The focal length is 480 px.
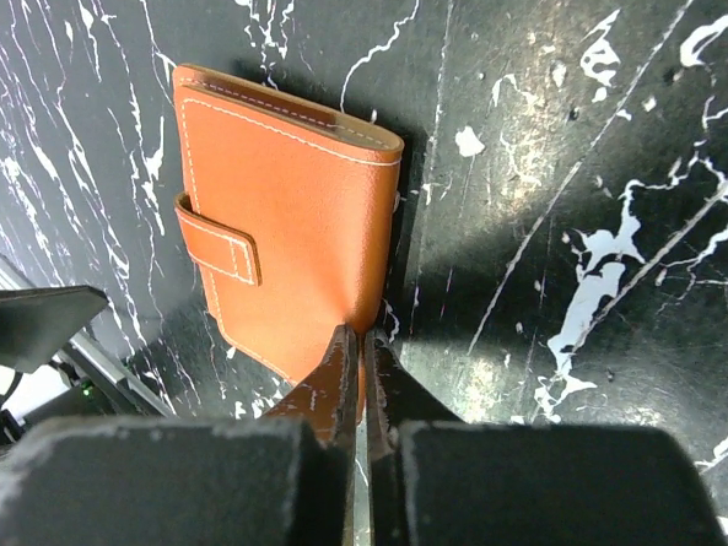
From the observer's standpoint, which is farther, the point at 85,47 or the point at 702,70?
the point at 85,47

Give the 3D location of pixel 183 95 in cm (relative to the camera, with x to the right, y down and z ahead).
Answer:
(-5.0, -5.0, 13.4)

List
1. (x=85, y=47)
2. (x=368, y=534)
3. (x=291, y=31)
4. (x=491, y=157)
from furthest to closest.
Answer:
(x=85, y=47)
(x=291, y=31)
(x=491, y=157)
(x=368, y=534)

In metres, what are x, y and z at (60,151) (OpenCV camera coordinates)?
(-0.170, -0.068, 0.270)

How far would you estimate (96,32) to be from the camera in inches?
7.37

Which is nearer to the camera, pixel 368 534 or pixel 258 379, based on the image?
pixel 368 534

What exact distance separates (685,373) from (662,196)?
0.123 ft

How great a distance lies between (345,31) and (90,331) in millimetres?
401

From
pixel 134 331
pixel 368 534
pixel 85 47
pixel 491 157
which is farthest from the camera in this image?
pixel 134 331

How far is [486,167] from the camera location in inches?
4.12

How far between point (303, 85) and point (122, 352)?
323mm

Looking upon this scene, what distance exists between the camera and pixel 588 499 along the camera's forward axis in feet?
0.101

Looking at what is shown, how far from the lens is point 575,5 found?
0.081m

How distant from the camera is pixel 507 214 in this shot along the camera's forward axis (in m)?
0.106

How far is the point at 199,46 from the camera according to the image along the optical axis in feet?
0.492

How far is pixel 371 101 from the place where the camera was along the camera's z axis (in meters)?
0.117

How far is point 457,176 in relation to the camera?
110mm

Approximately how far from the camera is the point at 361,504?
3.39 inches

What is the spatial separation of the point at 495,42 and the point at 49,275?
450mm

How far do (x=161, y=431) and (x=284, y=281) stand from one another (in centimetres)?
11.7

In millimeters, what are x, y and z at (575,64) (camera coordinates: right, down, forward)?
(37, -37, 85)

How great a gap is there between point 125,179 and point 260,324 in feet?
0.372

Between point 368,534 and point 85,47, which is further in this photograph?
point 85,47
